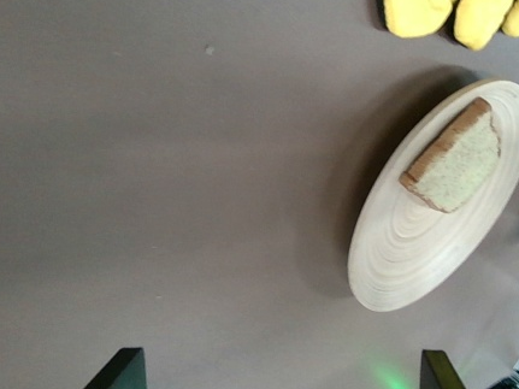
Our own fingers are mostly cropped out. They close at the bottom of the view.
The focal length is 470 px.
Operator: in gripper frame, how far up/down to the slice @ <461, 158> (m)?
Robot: 0.077m up
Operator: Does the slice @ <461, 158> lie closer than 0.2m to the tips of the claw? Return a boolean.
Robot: false
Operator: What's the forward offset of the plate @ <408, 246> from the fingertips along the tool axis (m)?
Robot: 0.408m
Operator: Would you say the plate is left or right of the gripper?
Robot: right
